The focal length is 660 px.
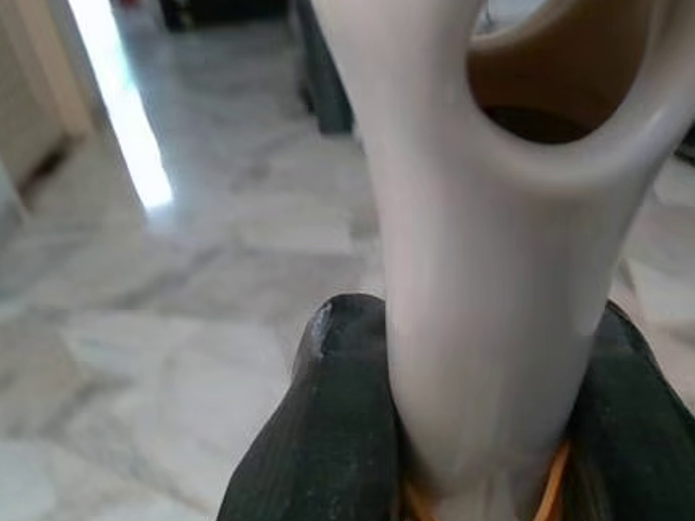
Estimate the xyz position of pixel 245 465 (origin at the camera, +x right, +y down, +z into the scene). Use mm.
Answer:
(-10, 21, 67)

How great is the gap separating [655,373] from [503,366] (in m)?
0.024

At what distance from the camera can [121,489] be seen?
110.0 cm

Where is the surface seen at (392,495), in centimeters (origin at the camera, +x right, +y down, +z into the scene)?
(0.4, 2.2, 6.1)

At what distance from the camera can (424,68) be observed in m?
0.061

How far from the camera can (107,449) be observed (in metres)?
1.179

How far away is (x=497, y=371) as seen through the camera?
0.059 meters

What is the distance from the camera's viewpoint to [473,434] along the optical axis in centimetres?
6.5

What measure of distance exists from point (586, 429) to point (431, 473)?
0.056 feet

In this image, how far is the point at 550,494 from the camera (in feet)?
0.233

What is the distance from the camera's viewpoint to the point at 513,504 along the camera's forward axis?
0.072 m

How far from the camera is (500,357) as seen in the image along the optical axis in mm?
59

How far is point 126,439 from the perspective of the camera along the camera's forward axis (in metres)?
1.195

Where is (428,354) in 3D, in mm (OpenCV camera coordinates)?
(8, 9, 61)
